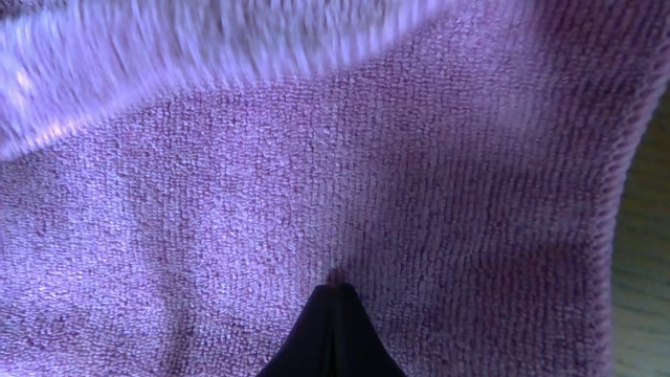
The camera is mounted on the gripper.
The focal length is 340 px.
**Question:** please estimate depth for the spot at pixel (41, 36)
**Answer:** 0.090m

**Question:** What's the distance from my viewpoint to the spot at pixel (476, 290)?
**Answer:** 0.091m

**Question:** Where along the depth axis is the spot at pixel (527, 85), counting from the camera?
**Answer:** 0.083m

